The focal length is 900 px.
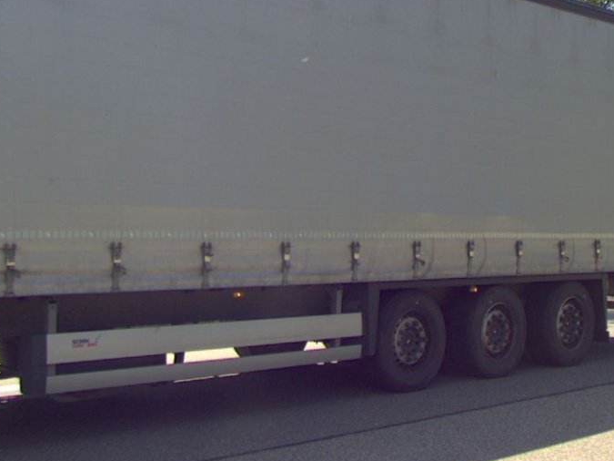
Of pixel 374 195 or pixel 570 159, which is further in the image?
pixel 570 159

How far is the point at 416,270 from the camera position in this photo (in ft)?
27.7

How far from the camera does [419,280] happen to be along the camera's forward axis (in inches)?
335

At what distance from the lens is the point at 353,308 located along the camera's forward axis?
27.7 ft

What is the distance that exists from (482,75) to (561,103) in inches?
52.1

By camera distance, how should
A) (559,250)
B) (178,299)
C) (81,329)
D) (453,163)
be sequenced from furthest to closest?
(559,250) > (453,163) > (178,299) > (81,329)

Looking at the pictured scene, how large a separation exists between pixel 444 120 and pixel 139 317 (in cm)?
352

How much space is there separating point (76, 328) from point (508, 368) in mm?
4747

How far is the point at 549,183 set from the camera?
9.82 meters

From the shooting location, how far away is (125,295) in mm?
7091

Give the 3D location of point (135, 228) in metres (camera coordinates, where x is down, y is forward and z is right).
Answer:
(-0.02, 6.47, -1.24)

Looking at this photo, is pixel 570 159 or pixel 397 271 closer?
pixel 397 271

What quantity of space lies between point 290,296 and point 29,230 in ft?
9.43

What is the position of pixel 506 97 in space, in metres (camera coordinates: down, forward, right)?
(-1.33, 9.39, 2.06)

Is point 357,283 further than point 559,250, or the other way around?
point 559,250

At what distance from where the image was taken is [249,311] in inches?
310

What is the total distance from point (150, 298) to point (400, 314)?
2435 mm

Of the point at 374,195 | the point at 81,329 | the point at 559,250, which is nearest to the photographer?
the point at 81,329

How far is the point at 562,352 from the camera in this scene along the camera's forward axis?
399 inches

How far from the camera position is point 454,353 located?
899 centimetres

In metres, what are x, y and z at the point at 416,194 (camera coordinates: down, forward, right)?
(-0.32, 8.45, 1.02)

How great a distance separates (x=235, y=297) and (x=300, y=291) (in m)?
0.74

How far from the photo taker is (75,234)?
20.3 ft
